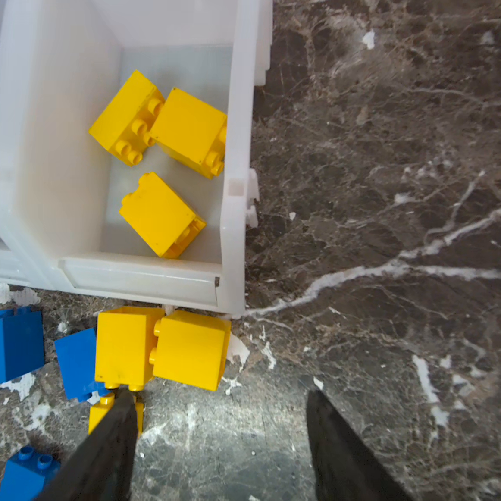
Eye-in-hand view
Splitting the photo down the middle, which half would be wrong to throw away if the blue brick at (4, 338) is needed, left or right?
Answer:
Left
If the picture loses rows of pixels from its bottom, does the small yellow brick at (154, 211) outlast the blue brick at (4, 338)?
Answer:
Yes
If y counts upward from the bottom of the image, does min(y of the small yellow brick at (154, 211), y of the blue brick at (4, 338)) equal the y of the small yellow brick at (154, 211)?
Answer:
No
Suppose a light puff of air blows the small yellow brick at (154, 211) slightly toward the camera's left. Do the small yellow brick at (154, 211) and the blue brick at (4, 338) end up further apart or closer together?
Answer:
Closer together
